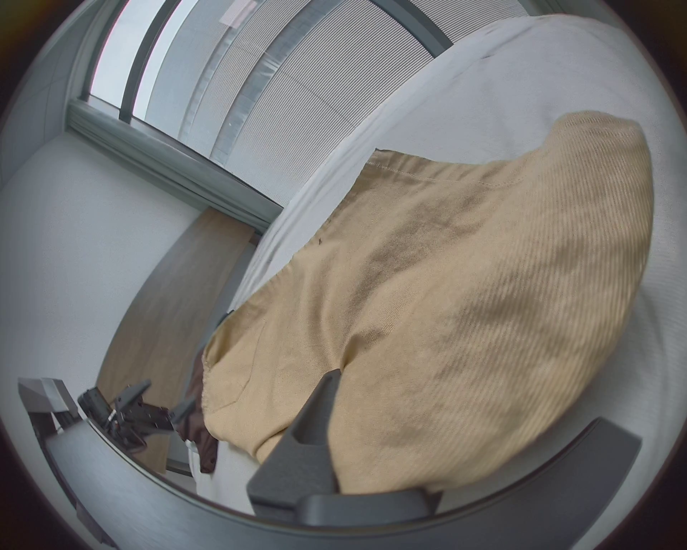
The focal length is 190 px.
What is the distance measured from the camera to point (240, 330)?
334 mm

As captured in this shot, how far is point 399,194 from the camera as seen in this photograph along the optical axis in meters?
0.184

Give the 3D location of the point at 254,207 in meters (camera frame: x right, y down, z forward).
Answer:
(-0.601, -0.453, 1.138)

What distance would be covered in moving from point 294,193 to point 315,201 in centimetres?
85.1

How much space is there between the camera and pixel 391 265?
14.3 centimetres

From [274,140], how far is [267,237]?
59.7 centimetres

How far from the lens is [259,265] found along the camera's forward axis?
688mm

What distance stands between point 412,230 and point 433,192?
4.3 centimetres

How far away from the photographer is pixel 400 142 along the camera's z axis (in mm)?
222

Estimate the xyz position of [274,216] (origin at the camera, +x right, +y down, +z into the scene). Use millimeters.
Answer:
(-476, -406, 1211)

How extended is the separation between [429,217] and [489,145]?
74mm

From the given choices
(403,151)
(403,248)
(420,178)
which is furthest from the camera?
(403,151)

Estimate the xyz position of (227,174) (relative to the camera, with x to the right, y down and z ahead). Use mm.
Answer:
(-776, -677, 1028)

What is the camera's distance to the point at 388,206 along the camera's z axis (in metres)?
0.188

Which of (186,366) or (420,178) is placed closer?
(420,178)

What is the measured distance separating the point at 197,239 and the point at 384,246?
1239 millimetres

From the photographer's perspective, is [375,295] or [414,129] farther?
[414,129]

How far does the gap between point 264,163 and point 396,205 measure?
1.192m

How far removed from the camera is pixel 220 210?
43.36 inches

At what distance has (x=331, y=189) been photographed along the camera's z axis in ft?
1.237

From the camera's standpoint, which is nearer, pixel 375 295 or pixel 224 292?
pixel 375 295

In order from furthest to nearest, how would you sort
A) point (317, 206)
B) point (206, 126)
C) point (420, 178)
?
1. point (206, 126)
2. point (317, 206)
3. point (420, 178)

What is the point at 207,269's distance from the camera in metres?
0.914
